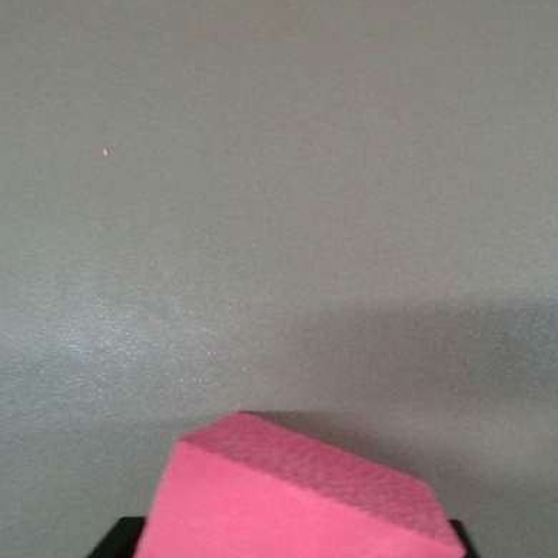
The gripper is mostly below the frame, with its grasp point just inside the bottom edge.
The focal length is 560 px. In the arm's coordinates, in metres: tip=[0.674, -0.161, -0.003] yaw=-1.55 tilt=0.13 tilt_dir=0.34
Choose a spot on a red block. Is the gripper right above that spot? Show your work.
Red block: at (292, 555)
Spot straight below the gripper: (290, 556)
Offset right in the picture ≈ 0.008 m
Offset up in the picture ≈ 0.021 m
Picture right, in the arm's axes = (cos(yaw), sin(yaw)) = (cos(-1.55), sin(-1.55)) = (0.021, -1.000)
Picture up, in the arm's axes = (-sin(yaw), cos(yaw)) = (1.000, 0.021)
Move = offset right * picture right + offset up * picture up = 0.008 * (0.021, -1.000) + 0.021 * (1.000, 0.021) = (0.021, -0.008) m
New position = tip + move = (0.674, -0.161) + (0.021, -0.008) = (0.695, -0.169) m
Length of the move = sqrt(0.021^2 + (-0.008)^2) = 0.022 m
Lined up (within 0.02 m)? 0.022 >= 0.02, so no
